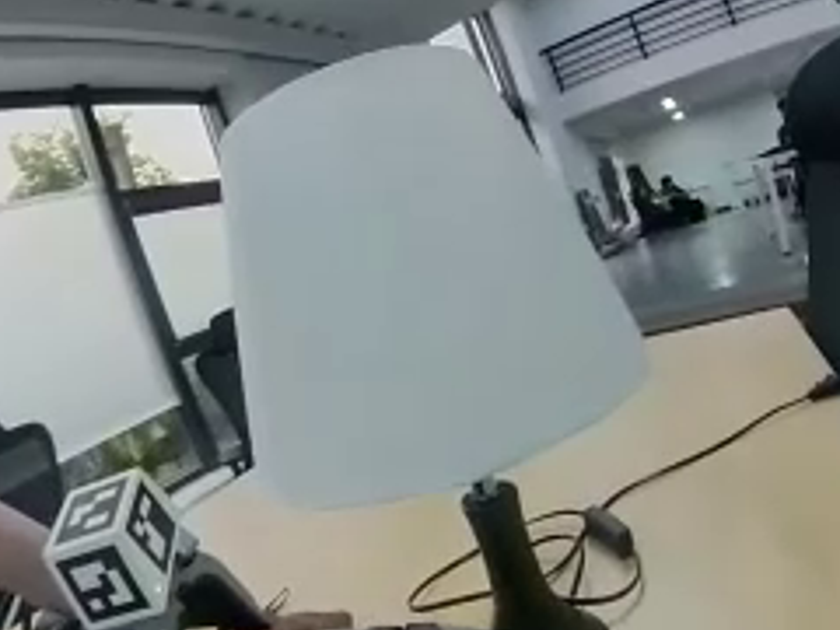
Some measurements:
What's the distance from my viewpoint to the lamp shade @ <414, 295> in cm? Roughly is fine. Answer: 19 cm.
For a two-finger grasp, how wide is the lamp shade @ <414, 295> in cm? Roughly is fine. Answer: 15 cm.
